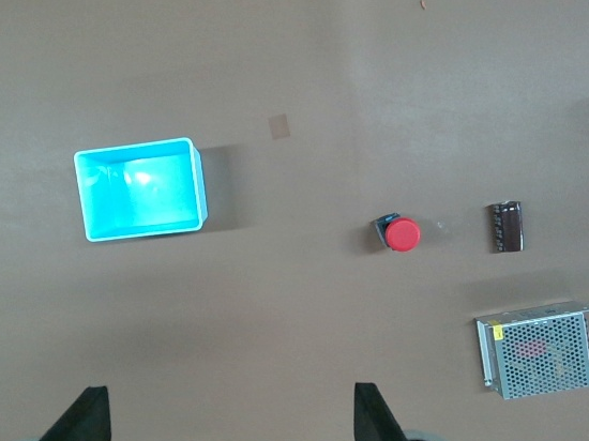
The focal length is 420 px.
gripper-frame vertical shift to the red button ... Up by 0.04m.
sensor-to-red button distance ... 0.47m.
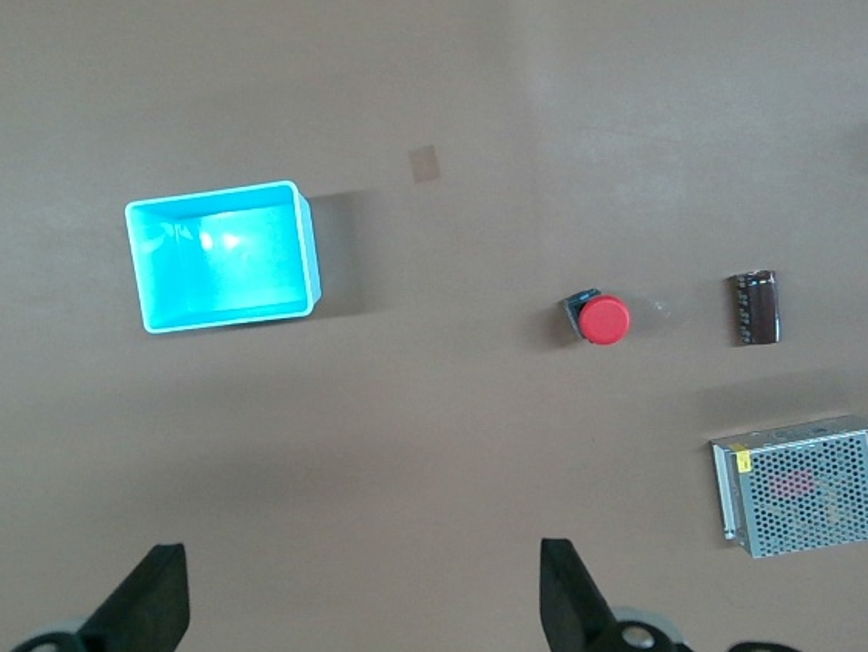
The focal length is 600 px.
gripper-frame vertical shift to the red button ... Up by 0.04m.
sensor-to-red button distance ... 0.47m.
